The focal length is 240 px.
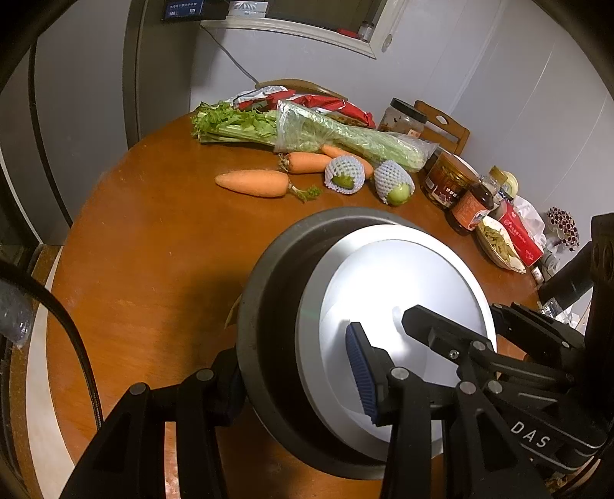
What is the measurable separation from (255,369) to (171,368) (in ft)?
0.36

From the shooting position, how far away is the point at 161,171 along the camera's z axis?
26.0 centimetres

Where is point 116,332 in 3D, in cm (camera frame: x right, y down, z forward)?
(-15.5, 5.3, 14.3)

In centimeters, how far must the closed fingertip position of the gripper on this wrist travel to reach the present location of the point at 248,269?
10.6

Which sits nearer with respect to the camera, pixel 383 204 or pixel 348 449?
pixel 348 449

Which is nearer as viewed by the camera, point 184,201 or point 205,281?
point 205,281

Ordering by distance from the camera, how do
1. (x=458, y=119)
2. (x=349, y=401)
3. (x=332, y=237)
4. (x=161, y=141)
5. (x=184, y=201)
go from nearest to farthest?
(x=349, y=401), (x=332, y=237), (x=184, y=201), (x=161, y=141), (x=458, y=119)

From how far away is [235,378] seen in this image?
78 millimetres

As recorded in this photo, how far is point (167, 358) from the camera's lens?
0.489ft

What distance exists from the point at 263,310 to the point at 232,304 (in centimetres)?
10.4

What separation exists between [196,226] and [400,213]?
297 mm

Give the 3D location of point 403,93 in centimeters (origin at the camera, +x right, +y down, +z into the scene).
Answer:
(57.6, -102.2, 100.4)

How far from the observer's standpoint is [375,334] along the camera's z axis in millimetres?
128

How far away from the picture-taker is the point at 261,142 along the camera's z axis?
32.5cm

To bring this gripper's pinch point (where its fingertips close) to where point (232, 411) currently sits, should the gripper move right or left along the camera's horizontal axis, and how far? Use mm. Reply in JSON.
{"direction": "left", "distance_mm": 25}

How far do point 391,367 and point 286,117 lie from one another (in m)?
0.33

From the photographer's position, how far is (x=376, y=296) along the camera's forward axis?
5.06 inches

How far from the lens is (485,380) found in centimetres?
6.7

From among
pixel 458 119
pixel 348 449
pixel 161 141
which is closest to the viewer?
pixel 348 449

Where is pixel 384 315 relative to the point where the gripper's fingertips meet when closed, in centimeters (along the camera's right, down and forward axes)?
(4.7, -0.7, 0.0)

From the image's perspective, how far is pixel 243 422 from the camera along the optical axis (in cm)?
14.0

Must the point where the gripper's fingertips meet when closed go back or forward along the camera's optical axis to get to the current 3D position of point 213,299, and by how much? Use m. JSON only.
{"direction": "forward", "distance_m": 0.059}

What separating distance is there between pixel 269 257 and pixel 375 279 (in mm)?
58

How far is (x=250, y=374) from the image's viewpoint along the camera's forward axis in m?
0.08

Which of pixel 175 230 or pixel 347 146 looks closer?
pixel 175 230

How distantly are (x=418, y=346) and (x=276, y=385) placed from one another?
0.09 meters

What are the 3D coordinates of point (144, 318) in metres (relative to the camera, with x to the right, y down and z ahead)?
(-0.133, 0.042, 0.159)
